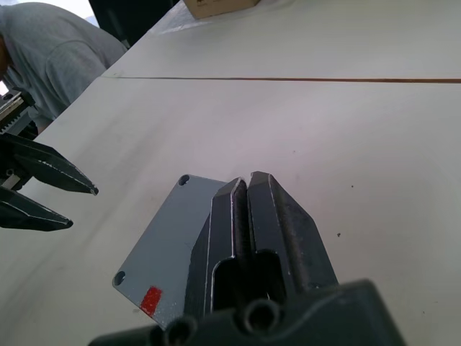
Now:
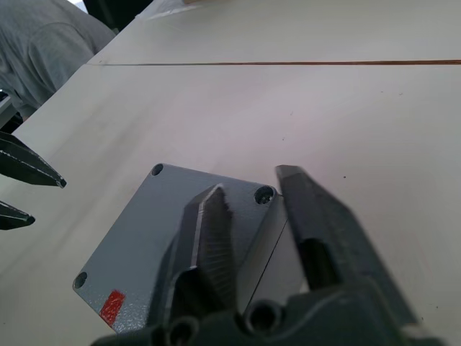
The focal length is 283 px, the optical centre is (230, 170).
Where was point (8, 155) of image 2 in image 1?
[50, 166]
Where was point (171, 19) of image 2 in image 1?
[181, 34]
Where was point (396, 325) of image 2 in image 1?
on the gripper
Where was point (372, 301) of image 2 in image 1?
on the gripper
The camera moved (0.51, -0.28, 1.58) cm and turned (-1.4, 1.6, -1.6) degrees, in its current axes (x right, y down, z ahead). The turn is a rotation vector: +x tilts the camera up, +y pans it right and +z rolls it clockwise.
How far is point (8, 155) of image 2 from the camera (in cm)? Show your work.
Match in image 1: (50, 166)
Lens distortion: too large to triangulate
Estimated depth ≈ 15.0 cm
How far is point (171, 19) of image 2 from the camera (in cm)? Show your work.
Match in image 1: (181, 34)
Lens distortion: small
With the camera's turn undone = (181, 34) rotated by (1.4, -1.6, 1.6) degrees = (176, 23)
Parallax in x = 176 − 171 = 5 px, too small to triangulate
Estimated depth ≈ 41.4 cm
